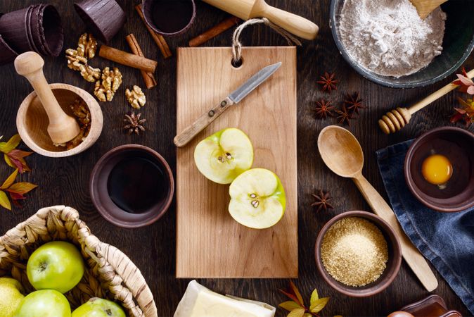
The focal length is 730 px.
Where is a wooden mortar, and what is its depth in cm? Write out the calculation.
Pixel: (40, 120)
Edges: (17, 129), (101, 110)
Apparent span = √((101 − 17)² + (129 − 110)²) = 86 px
Real span ≈ 10.9 cm
Distance = focal length × real span / apparent span = 730 × 10.9 / 86 = 92.5 cm
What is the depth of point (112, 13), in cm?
94.3
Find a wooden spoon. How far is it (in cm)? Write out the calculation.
Pixel: (351, 168)
Edges: (325, 128), (434, 287)
Apparent span = √((434 − 325)² + (287 − 128)²) = 193 px
Real span ≈ 25.4 cm
Distance = focal length × real span / apparent span = 730 × 25.4 / 193 = 96.1 cm
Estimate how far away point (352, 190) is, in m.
0.975
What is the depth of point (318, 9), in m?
0.971
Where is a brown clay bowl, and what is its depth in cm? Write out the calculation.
Pixel: (387, 271)
Edges: (314, 246), (399, 265)
Apparent span = √((399 − 314)² + (265 − 246)²) = 87 px
Real span ≈ 10.9 cm
Distance = focal length × real span / apparent span = 730 × 10.9 / 87 = 91.5 cm
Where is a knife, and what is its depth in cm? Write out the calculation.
Pixel: (224, 104)
Edges: (175, 144), (280, 62)
Apparent span = √((280 − 175)² + (144 − 62)²) = 133 px
Real span ≈ 17.1 cm
Distance = focal length × real span / apparent span = 730 × 17.1 / 133 = 93.9 cm
